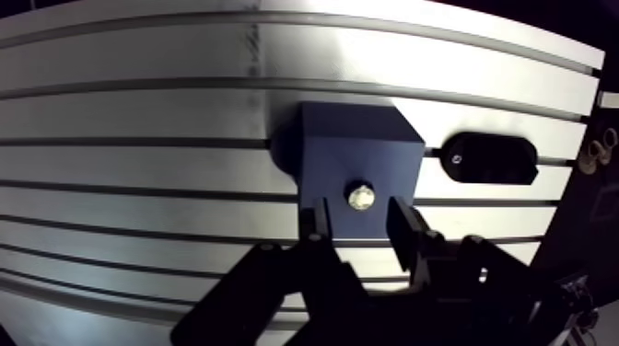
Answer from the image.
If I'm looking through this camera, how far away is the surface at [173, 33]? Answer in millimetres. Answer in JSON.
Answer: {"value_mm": 234}
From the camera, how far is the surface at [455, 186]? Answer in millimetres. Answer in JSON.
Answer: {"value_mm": 300}
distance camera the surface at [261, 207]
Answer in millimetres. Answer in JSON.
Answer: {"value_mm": 310}
